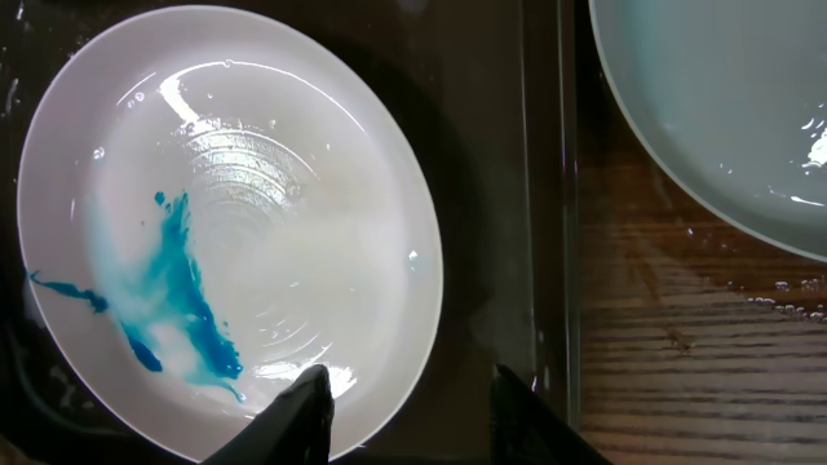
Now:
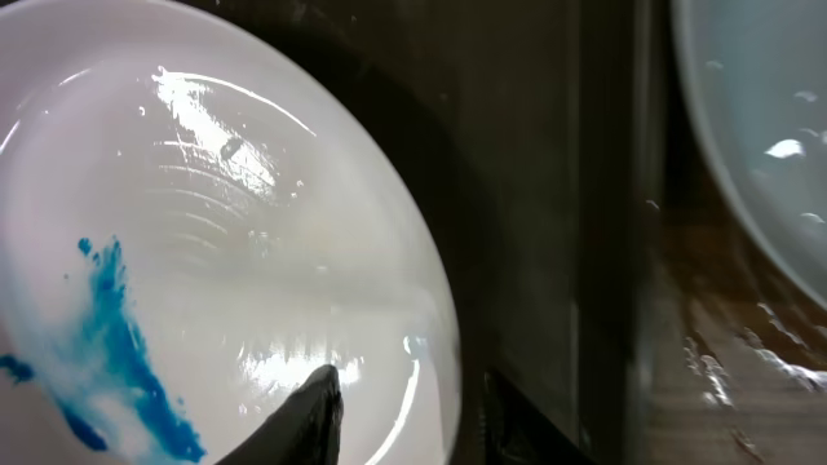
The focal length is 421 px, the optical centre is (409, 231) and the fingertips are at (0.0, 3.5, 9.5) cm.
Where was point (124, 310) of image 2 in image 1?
[186, 248]
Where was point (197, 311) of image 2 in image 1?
[249, 250]
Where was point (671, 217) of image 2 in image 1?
[603, 160]
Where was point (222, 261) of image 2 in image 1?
[269, 210]
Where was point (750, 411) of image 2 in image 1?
[678, 312]
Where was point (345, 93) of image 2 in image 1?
[363, 79]
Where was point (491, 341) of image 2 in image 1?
[469, 271]
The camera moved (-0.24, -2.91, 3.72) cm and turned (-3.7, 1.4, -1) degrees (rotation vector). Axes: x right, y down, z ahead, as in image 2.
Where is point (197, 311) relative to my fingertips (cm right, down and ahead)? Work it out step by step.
Same point in image 1: (249, 250)
Lens distortion: small
With the camera's turn undone = (249, 250) rotated by (3.7, -1.4, 1) degrees = (237, 220)
Shift in y = 220 - 311 = -91 px
Pixels from centre = 220 - 231 = -11 px
Depth = (focal length * move down - pixels from centre * move ahead) / shift = (421 * (-2.91) - (-11) * 3.72) / (-91) = (-1225.11 - (-40.92)) / (-91) = -1184.19 / (-91) = 13.0 cm
Right of the camera = (x - centre x) * depth / focal length = (197 - 409) * 13.0 / 421 = -6.5 cm
Down from the camera = (y - centre y) * depth / focal length = (311 - 231) * 13.0 / 421 = 2.5 cm
From the fingertips = (right, down, depth) - fingertips = (-6.5, 2.5, 13.0) - (0.0, 3.5, 9.5) = (-6.5, -1.0, 3.5) cm
If I closed now, would that point be between the fingertips? no
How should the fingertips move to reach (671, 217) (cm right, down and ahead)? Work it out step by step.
Same point in image 1: (603, 160)
Lens distortion: small
With the camera's turn undone = (603, 160) rotated by (3.7, -1.4, 1) degrees = (594, 136)
Shift in y = 136 - 217 = -81 px
Pixels from centre = 136 - 231 = -95 px
Depth = (focal length * move down - pixels from centre * move ahead) / shift = (421 * (-2.91) - (-95) * 3.72) / (-81) = (-1225.11 - (-353.4)) / (-81) = -871.71 / (-81) = 10.8 cm
Right of the camera = (x - centre x) * depth / focal length = (671 - 409) * 10.8 / 421 = 6.7 cm
Down from the camera = (y - centre y) * depth / focal length = (217 - 231) * 10.8 / 421 = -0.4 cm
From the fingertips = (right, down, depth) - fingertips = (6.7, -0.4, 10.8) - (0.0, 3.5, 9.5) = (6.7, -3.9, 1.3) cm
If I closed now, would that point be between the fingertips? no
